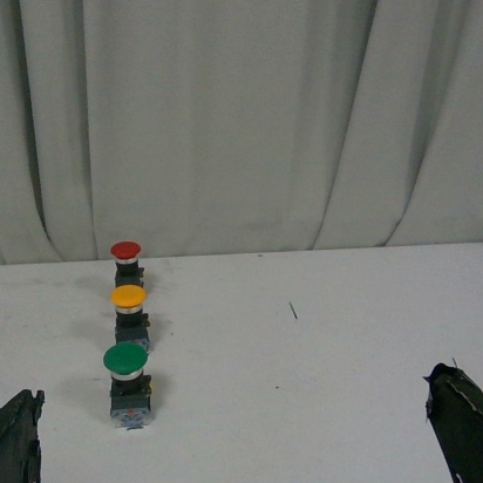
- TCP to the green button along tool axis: 25.0 centimetres
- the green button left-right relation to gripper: Left
